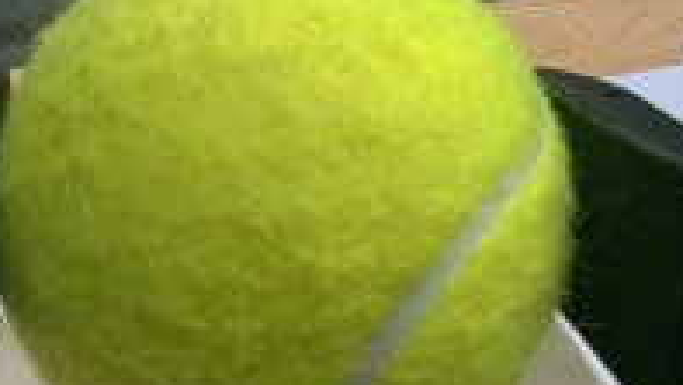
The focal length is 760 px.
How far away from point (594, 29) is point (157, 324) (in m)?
0.51

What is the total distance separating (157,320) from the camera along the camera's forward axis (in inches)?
2.25

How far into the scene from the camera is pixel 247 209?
0.06m

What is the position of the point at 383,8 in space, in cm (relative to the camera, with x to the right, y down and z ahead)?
(0.3, -1.5, 6.1)

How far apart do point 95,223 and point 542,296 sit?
0.04 meters

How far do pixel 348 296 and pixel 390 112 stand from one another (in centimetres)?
1.4

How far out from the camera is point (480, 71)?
64mm

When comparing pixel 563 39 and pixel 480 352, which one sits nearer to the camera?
pixel 480 352

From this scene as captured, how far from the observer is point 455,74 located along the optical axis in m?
0.06

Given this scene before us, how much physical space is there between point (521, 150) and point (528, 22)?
1.558 ft

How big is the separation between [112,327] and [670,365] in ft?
0.20

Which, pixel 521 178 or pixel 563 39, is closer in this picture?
pixel 521 178

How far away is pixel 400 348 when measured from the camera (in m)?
0.06

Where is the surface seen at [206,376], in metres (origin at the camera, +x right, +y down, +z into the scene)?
(-0.011, 0.014, 0.058)

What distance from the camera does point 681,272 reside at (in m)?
0.09

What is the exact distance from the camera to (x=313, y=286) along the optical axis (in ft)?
0.18

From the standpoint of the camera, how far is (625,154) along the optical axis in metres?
0.09

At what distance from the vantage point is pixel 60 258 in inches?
2.37

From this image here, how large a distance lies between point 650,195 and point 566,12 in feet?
1.56

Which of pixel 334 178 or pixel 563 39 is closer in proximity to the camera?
pixel 334 178

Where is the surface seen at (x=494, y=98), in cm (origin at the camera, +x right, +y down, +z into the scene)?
(1.2, -0.8, 6.4)
